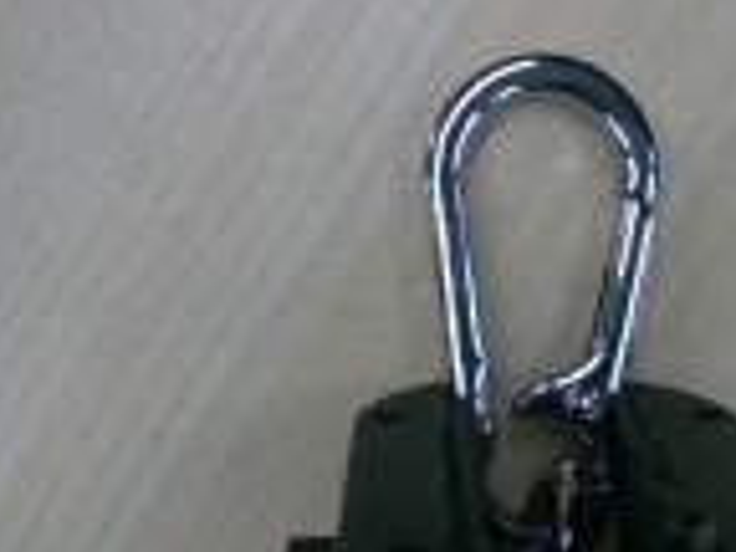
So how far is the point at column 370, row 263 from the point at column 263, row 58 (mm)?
22 mm
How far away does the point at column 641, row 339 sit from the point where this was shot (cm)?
10.6 cm
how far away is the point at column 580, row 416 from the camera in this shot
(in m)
0.092 m
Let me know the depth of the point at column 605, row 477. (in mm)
92 mm
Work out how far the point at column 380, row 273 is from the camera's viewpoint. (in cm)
11.0 cm
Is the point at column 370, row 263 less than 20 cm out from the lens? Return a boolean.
true
